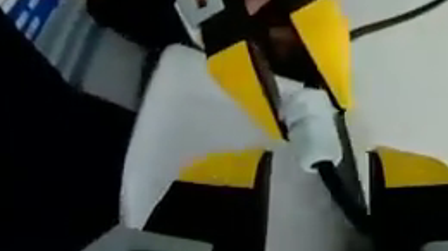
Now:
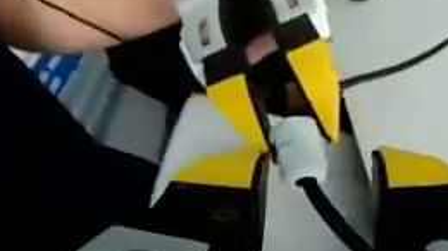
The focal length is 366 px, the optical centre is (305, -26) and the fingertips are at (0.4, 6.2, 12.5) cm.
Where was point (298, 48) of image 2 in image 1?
[303, 7]
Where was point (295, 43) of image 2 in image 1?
[299, 1]
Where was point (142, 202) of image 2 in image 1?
[120, 154]
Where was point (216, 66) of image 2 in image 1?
[215, 33]
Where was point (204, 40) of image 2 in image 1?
[200, 0]
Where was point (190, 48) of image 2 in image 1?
[185, 10]
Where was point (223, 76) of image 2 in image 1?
[223, 45]
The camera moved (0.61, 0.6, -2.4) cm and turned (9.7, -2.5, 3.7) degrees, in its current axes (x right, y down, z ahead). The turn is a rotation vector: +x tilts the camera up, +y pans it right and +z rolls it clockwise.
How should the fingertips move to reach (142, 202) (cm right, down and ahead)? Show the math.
Match in image 1: (120, 154)
Lens distortion: too large to triangulate
Depth by eye ≈ 25.5 cm
Right of the camera ≈ -14.5 cm
Down from the camera ≈ 20.3 cm
From the fingertips = (right, down, depth) - fingertips = (-14.5, 20.3, 25.5) - (0.4, 6.2, 12.5) = (-14.9, 14.1, 13.0) cm
Between the fingers? no
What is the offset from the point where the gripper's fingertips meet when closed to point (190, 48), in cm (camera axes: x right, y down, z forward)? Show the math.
Match in image 1: (185, 10)
Lens distortion: too large to triangulate
Depth by eye ≈ 19.7 cm
Right of the camera ≈ -6.5 cm
Down from the camera ≈ 4.2 cm
From the fingertips = (right, down, depth) - fingertips = (-6.5, 4.2, 19.7) - (0.4, 6.2, 12.5) = (-6.9, -2.0, 7.2) cm
Between the fingers? no
